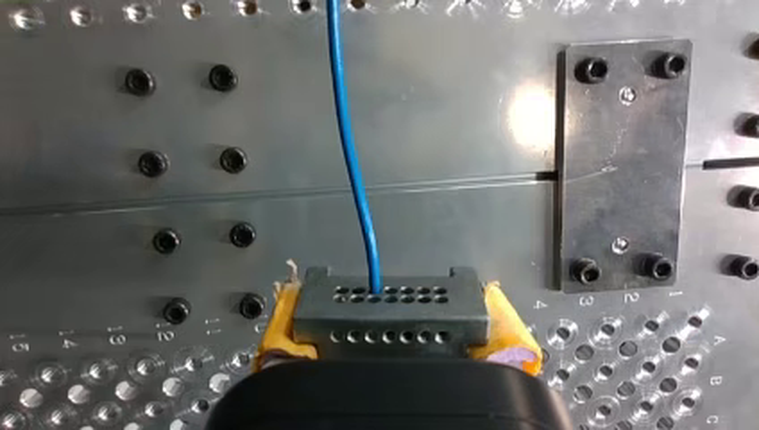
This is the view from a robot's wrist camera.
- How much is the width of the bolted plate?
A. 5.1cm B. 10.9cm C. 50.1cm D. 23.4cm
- A
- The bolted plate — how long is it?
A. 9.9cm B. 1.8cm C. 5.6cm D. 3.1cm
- A
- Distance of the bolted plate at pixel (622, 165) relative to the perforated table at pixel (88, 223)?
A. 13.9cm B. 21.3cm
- B
